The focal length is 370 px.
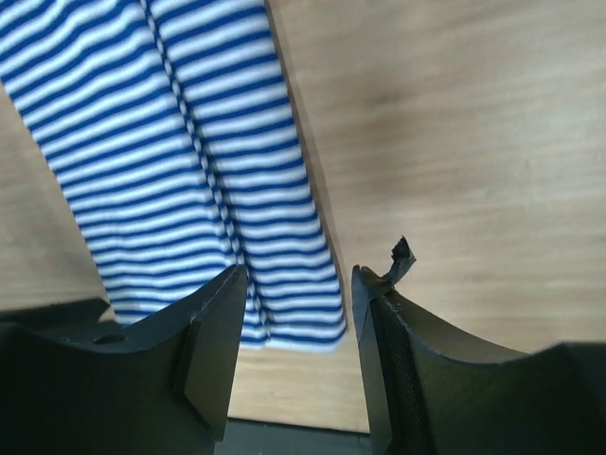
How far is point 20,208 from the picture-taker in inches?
10.96

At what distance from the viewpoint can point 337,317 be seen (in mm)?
215

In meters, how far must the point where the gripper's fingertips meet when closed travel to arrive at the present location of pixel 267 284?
0.071

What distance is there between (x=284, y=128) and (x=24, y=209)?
9.06 inches

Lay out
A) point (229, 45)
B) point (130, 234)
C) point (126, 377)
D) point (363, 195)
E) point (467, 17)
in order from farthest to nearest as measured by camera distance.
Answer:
point (130, 234) > point (363, 195) > point (229, 45) > point (467, 17) > point (126, 377)

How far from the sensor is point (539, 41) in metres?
0.140

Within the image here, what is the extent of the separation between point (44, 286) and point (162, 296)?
0.146 metres

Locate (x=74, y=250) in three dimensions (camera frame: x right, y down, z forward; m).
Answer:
(-0.175, 0.018, 0.280)

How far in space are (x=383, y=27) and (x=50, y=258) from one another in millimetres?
294

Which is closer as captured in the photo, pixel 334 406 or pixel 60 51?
pixel 60 51

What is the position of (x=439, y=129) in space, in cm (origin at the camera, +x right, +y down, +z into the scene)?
(6.0, -4.3, 16.4)

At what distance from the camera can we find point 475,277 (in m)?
0.189

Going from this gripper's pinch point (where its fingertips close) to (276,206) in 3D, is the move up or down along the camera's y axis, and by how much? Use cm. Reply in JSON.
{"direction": "up", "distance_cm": 2.9}

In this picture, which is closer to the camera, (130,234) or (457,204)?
(457,204)

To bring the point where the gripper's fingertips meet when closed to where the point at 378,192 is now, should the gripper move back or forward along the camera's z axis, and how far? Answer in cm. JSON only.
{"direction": "forward", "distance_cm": 3.6}

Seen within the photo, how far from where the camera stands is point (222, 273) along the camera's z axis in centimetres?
12.8

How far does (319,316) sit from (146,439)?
157 millimetres

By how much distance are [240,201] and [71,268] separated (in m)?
0.183

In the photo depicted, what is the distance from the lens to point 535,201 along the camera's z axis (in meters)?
0.165

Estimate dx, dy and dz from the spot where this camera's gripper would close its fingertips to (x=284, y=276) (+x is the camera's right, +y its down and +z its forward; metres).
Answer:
(-0.008, 0.010, 0.060)

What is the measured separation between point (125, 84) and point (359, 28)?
0.116m

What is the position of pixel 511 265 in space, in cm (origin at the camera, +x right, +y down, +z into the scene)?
(10.2, 1.9, 18.1)

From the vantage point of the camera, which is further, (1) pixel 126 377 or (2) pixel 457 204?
(2) pixel 457 204

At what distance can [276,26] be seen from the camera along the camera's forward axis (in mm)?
167

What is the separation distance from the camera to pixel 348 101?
0.171 meters

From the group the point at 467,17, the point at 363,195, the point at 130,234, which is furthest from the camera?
the point at 130,234

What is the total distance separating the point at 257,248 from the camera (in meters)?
0.207
